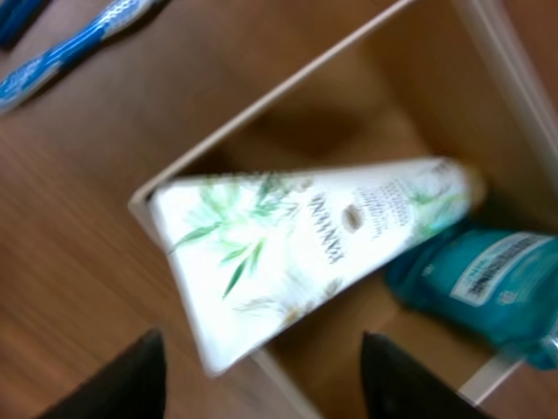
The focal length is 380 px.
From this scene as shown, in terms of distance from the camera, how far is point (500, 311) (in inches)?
7.71

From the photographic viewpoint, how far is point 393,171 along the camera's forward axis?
0.217 m

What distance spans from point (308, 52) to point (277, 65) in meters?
0.025

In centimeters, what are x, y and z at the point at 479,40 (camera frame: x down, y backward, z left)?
(-9.4, -21.0, -11.2)

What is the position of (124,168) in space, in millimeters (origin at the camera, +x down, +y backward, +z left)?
(-26, -238, 98)

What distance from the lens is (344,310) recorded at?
0.930ft

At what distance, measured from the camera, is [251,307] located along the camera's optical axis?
157 mm

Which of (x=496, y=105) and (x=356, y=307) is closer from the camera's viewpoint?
(x=496, y=105)

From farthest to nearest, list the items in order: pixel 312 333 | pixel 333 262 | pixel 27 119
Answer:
pixel 312 333
pixel 27 119
pixel 333 262

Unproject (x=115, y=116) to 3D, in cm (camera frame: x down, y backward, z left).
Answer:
(-5.8, -23.5, 10.3)

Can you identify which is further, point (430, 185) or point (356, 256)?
point (430, 185)

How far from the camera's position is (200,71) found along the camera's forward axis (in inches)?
9.70

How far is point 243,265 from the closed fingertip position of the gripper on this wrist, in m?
0.066

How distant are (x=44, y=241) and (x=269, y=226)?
154mm

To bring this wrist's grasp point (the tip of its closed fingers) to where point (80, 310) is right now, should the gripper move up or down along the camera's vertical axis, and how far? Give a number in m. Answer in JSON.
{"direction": "down", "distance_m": 0.029}

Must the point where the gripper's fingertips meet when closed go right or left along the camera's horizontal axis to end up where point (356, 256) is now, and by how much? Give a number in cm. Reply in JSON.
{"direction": "right", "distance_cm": 4.0}

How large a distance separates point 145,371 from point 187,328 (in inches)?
7.40

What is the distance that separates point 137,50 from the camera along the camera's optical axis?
0.236m

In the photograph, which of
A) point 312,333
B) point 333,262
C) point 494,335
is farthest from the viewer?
point 312,333

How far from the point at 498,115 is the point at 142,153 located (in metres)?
0.226

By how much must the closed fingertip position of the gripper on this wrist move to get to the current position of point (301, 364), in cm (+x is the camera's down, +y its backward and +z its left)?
(8.0, -18.3, -1.8)

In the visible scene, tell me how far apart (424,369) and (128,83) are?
23.3 cm

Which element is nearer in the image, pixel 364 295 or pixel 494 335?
pixel 494 335

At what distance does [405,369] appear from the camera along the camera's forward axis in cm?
7.1

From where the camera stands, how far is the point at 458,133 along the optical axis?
0.267m

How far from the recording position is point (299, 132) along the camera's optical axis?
10.47 inches

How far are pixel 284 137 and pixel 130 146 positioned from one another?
102 millimetres
